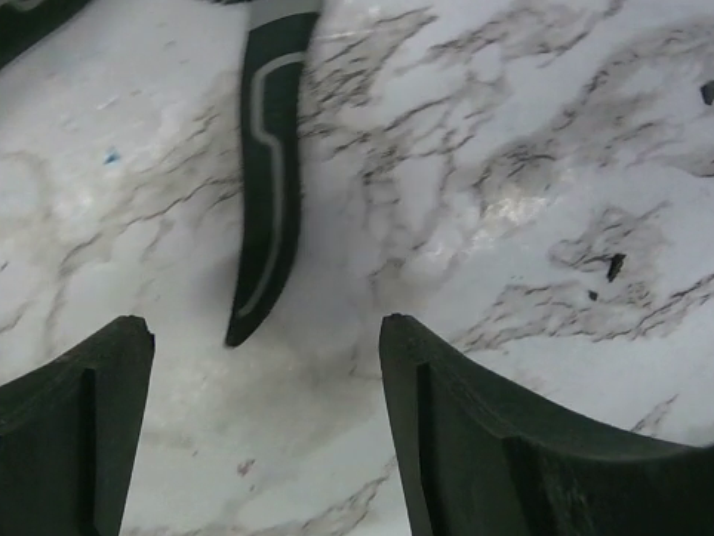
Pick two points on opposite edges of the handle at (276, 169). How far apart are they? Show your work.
Actual size ~ 1.7 cm
Edges: (241, 166), (298, 172)
Size in the image = sqrt((298 - 241)**2 + (172 - 166)**2) = 57 px
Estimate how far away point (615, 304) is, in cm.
17.8
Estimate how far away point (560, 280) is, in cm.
17.7
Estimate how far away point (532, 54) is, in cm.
16.3
